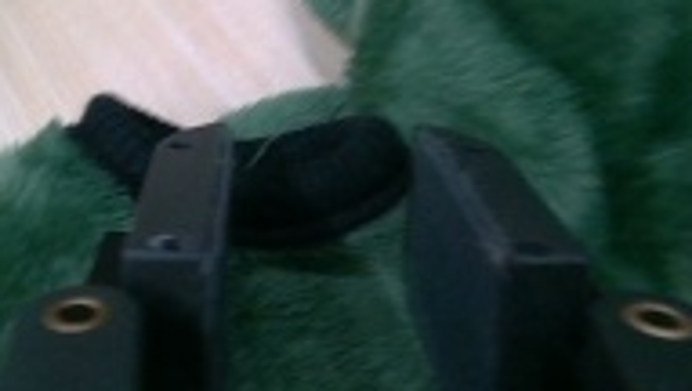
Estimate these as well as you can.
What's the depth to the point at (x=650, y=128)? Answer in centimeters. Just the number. 11.0
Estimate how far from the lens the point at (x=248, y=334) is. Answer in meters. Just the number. 0.096
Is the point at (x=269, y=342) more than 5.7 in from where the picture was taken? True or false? false
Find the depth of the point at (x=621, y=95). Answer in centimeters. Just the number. 10.9
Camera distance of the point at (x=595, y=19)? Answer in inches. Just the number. 4.8
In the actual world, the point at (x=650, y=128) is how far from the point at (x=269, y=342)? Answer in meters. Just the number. 0.058
